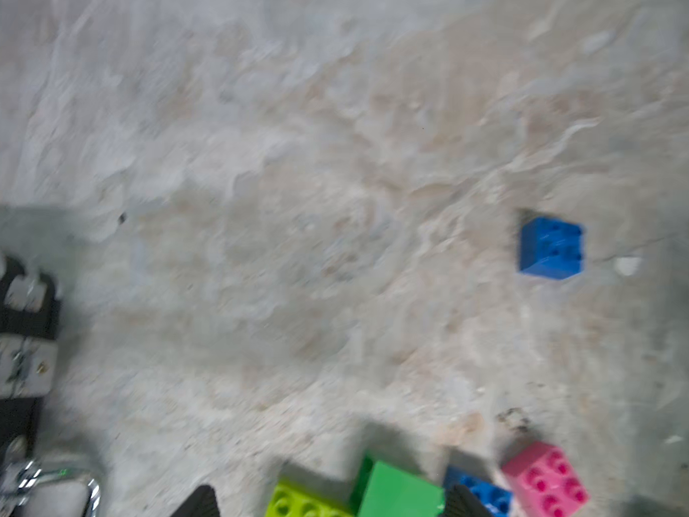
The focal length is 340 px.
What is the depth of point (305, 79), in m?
0.26
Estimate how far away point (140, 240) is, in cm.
22.3
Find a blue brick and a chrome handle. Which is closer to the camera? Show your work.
Blue brick: at (552, 252), depth ≈ 22.0 cm
Chrome handle: at (26, 473), depth ≈ 16.4 cm
Depths: 16.4 < 22.0
Closer: chrome handle
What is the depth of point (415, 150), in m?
0.25
